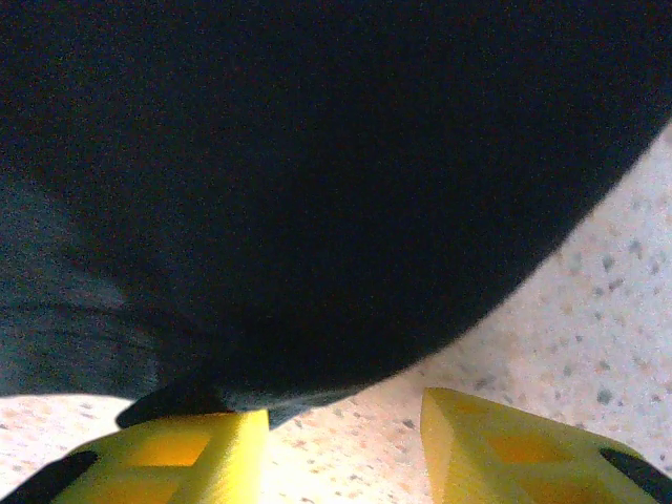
Range to the spot at (x=609, y=373) (mm)? Format: JSON Answer: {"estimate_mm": 94}
From this vantage point, how far off is the spot at (x=560, y=308) (mm)? Format: JSON Answer: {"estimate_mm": 90}
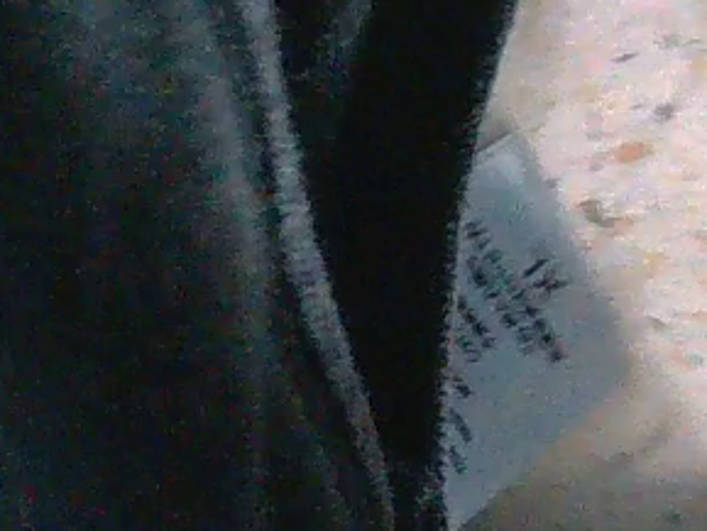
Range to the spot at (x=669, y=289) (mm)? Format: JSON Answer: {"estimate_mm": 108}
From this vantage point, how far off is the spot at (x=615, y=341) (mm)? Format: JSON Answer: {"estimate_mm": 109}
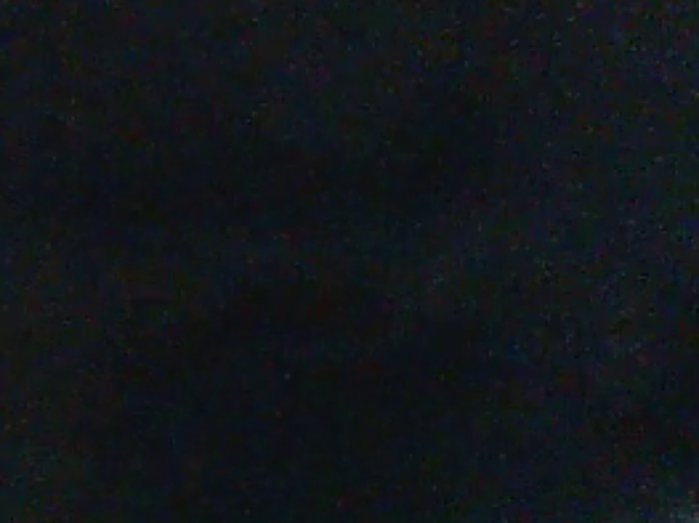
Range to the spot at (x=397, y=139) (mm)? Format: JSON Answer: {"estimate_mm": 118}
From this vantage point, how far off is the spot at (x=75, y=338) (mm)? Format: JSON Answer: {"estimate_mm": 113}
